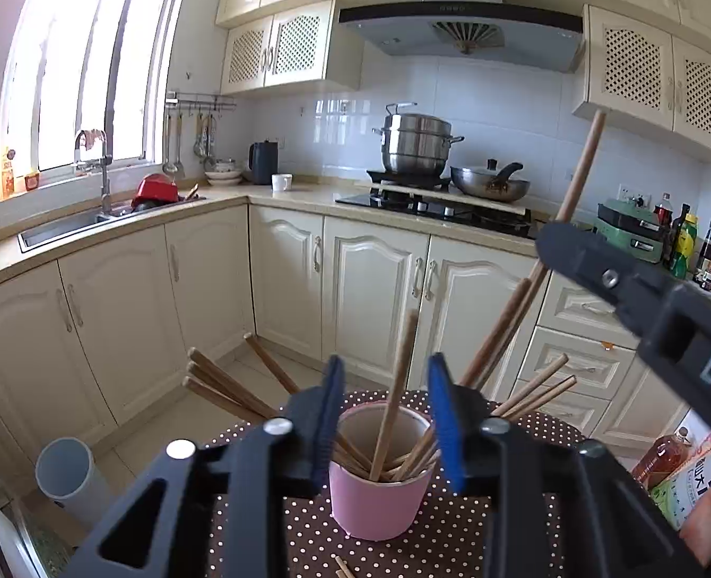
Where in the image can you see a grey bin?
[65,479]

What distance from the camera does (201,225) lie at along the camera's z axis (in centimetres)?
116.7

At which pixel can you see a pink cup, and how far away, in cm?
[378,490], 18.6 cm

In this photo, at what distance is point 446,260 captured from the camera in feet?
3.414

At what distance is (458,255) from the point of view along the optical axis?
1.015 meters

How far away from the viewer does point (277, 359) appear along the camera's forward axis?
1.573m

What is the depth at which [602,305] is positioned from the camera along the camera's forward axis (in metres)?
0.824

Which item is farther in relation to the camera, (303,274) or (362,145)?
(362,145)

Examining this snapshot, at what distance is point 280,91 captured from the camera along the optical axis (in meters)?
1.601

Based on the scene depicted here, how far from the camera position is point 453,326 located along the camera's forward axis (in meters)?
1.114

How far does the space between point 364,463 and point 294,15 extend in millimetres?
1858

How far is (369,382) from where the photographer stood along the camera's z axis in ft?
4.589

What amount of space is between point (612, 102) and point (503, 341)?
4.209 feet

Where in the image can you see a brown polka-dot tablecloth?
(285,537)

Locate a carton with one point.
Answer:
(688, 486)

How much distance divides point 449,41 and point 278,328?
1.549 metres

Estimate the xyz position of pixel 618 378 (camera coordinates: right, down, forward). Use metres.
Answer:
(0.933, 0.331, 0.856)

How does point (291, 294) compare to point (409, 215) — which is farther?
point (291, 294)

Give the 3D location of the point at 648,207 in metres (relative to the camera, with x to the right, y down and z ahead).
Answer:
(1.365, -0.383, 1.037)

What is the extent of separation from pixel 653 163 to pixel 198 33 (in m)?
2.477

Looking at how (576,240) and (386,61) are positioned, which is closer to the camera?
(576,240)
